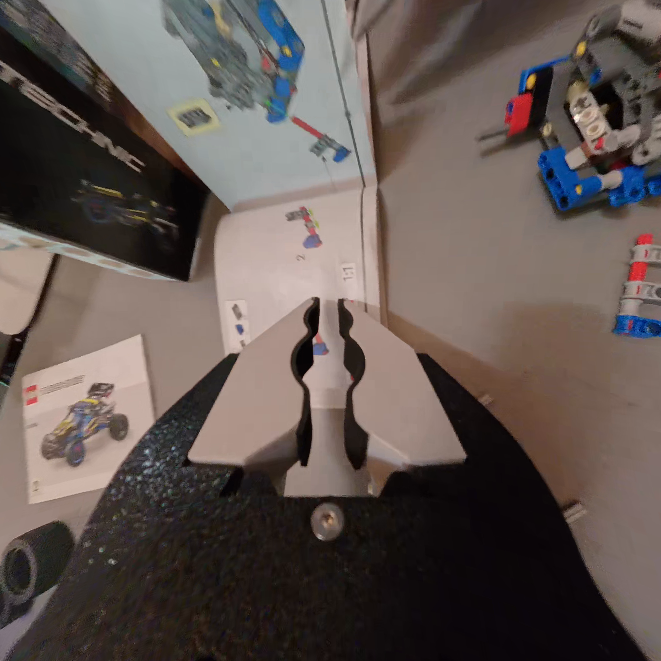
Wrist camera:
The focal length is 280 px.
How much is the distance from the open instruction booklet located at (286, 257) to point (367, 221), in mm? Roughly is fine.
approx 53 millimetres
At what distance from the camera does the open instruction booklet located at (286, 257) appear, in mm? Roughly is fine.
172 millimetres from the camera.
From this vantage point, how far off is the grey table located at (465, 250), in mm? Roughly is fine.
About 155 millimetres from the camera.
farther from camera: point (31, 366) or point (556, 365)?
Point (31, 366) sits farther back.
Say the depth of point (367, 221). In mm, please. Roughly is fine.
Depth: 161 millimetres.
